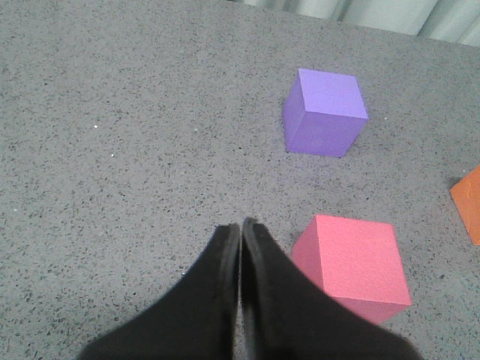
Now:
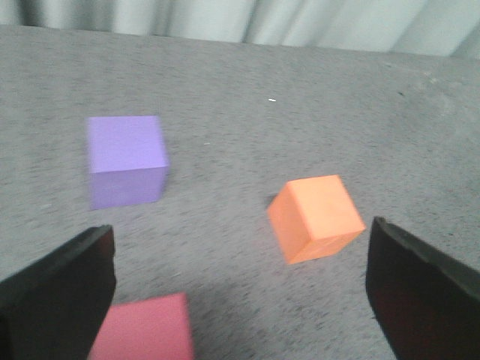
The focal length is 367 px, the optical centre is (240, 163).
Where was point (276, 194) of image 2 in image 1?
[459, 177]
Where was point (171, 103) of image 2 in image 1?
hidden
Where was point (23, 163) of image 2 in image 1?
[232, 104]
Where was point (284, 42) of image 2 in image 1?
[462, 40]
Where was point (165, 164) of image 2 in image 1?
[366, 117]
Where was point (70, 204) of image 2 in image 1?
[268, 143]
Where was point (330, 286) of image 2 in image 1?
out of view
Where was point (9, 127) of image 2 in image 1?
[221, 76]
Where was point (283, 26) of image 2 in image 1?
[466, 24]
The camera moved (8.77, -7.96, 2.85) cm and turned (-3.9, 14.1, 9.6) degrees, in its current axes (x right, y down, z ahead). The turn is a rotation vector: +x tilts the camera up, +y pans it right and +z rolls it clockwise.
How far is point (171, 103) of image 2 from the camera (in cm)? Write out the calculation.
In image 1: hidden, so can't triangulate
Depth by eye ≈ 45.3 cm
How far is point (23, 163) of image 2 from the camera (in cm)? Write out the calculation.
In image 1: (232, 104)
Lens distortion: small
Without the rotation = (232, 104) rotated by (3.9, -14.1, -9.6) degrees = (126, 85)
Shift in x = 126 - 23 = 103 px
Pixels from centre = 126 - 240 = -114 px
Depth = (focal length * move right - pixels from centre * move ahead) / shift = (367 * 8.77 - (-114) * 2.85) / 103 = (3218.59 - (-324.9)) / 103 = 3543.49 / 103 = 34.4 cm
